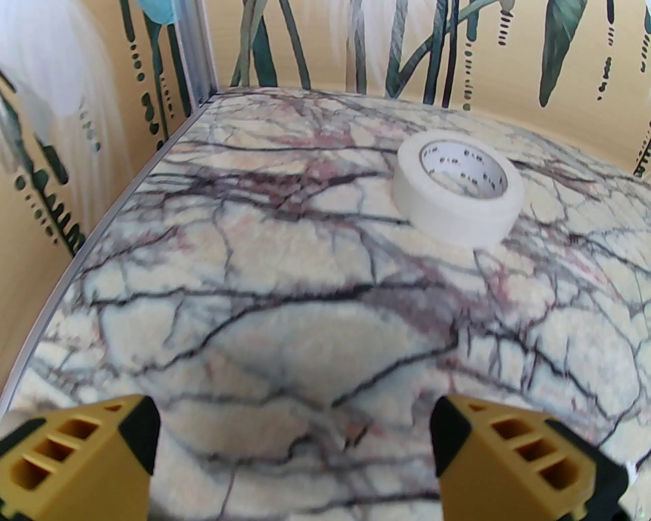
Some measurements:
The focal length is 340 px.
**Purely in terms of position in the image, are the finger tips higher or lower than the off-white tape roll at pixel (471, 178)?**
Lower

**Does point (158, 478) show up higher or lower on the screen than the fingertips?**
Lower

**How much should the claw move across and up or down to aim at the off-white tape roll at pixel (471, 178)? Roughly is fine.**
Right 7 inches; up 1 inch

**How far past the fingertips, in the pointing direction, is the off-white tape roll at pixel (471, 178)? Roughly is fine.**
8 inches

